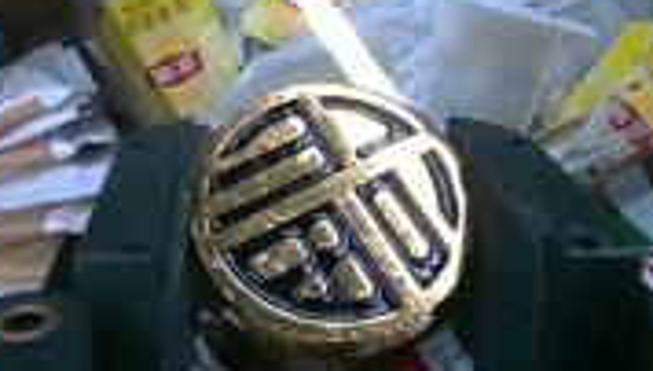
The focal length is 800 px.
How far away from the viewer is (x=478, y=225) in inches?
3.59

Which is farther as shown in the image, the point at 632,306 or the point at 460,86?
the point at 460,86

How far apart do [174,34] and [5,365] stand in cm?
11.4

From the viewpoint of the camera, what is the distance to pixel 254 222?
0.301 ft

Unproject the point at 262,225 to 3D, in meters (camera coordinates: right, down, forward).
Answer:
(-0.007, 0.004, 0.092)

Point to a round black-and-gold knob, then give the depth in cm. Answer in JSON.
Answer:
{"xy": [328, 218], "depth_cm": 9.2}

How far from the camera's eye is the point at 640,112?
17.3cm

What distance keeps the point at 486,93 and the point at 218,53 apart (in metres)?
0.06

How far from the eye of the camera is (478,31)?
15.1 centimetres

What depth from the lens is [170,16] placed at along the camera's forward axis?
16.5cm

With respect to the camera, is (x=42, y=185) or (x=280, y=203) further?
(x=42, y=185)

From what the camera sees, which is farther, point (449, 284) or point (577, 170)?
point (577, 170)

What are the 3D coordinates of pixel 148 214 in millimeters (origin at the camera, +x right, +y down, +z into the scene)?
(-18, 3, 78)

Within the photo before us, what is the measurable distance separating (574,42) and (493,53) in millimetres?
16

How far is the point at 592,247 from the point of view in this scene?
0.249ft

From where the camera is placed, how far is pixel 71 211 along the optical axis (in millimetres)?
140

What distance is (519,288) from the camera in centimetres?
8.2

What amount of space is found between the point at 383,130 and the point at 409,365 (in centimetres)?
5.7
